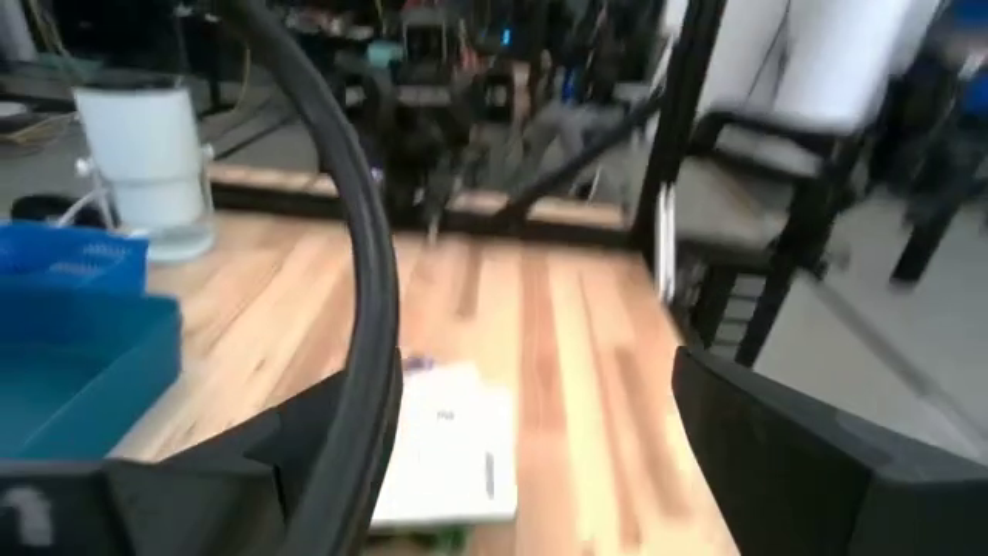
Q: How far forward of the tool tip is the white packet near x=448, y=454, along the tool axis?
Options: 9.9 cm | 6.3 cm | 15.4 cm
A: 15.4 cm
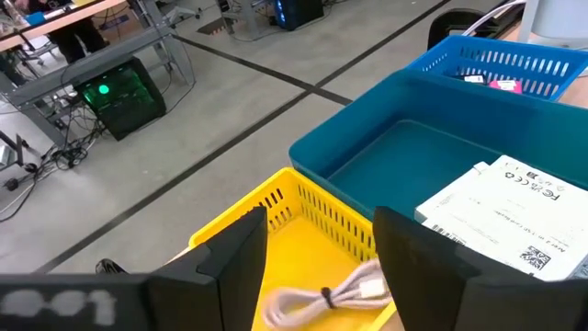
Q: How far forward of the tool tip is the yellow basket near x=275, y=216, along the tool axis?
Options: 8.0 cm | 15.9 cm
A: 15.9 cm
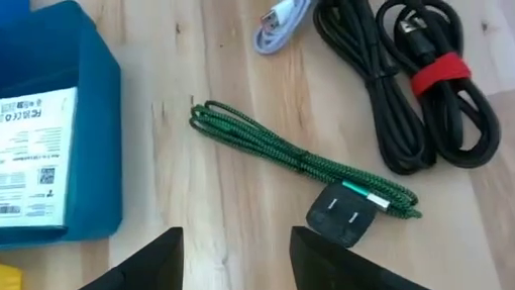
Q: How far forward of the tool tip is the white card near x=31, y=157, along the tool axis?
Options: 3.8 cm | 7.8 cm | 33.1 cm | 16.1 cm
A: 16.1 cm
